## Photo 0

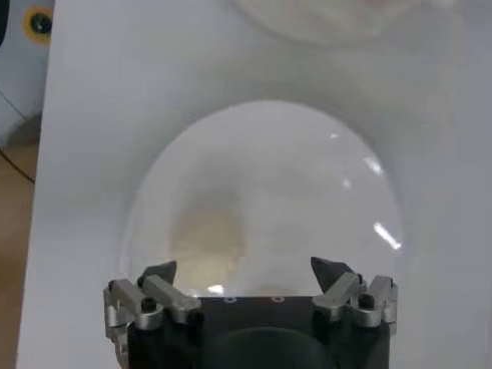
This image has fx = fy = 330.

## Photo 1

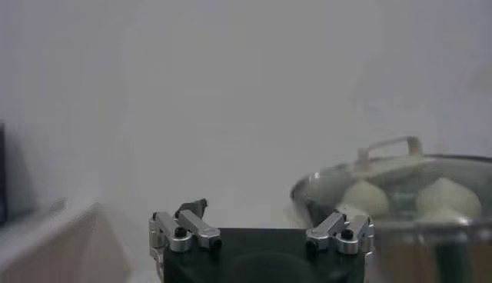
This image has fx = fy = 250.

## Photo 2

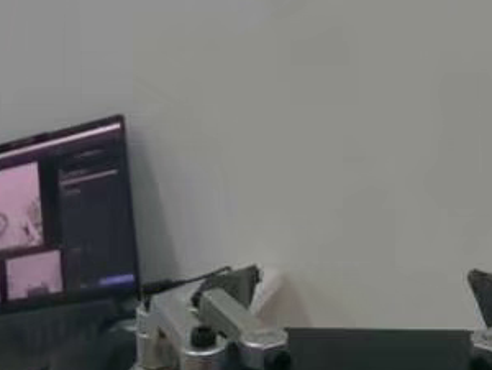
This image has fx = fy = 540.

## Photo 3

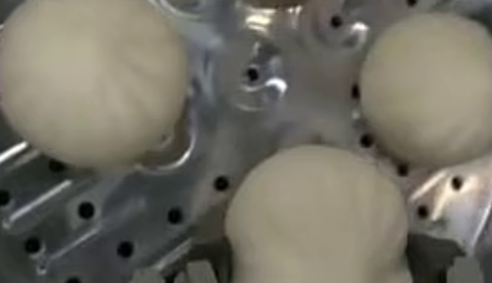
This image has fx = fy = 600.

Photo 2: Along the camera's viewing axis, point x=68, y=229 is 82.8 cm out.
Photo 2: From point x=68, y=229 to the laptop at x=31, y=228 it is 6.6 cm.
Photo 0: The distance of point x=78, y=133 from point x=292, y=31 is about 25.9 cm.
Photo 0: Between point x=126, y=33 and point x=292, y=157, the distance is 21.9 cm.
